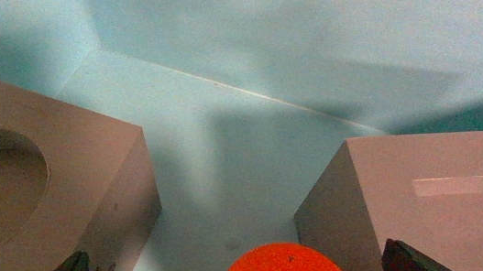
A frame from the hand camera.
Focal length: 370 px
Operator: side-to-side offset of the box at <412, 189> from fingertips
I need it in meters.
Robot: About 0.072 meters to the right.
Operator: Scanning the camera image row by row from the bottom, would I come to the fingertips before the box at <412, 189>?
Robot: Yes.
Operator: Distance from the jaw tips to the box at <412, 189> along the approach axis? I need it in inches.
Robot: Roughly 1.4 inches.
